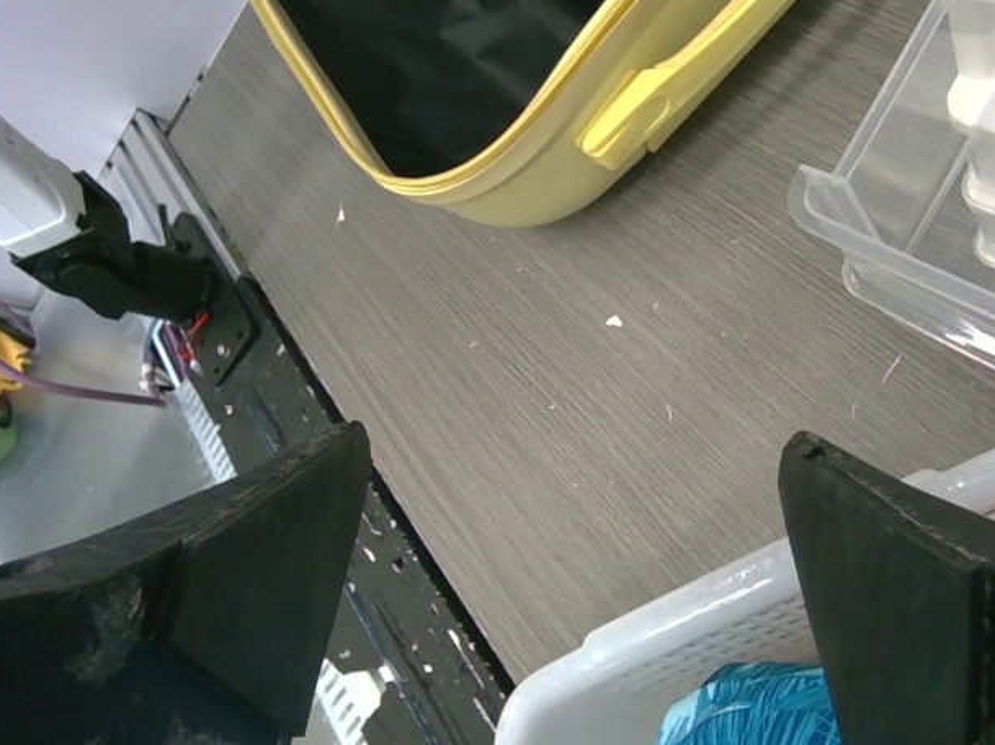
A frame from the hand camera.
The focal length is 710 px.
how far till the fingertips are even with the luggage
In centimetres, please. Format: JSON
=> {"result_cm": 37.2}
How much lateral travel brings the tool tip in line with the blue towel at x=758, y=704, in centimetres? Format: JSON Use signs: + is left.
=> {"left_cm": -6.1}
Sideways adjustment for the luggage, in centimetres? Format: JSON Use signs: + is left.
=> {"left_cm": 5.4}
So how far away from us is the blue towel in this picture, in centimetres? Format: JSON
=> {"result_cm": 23.5}
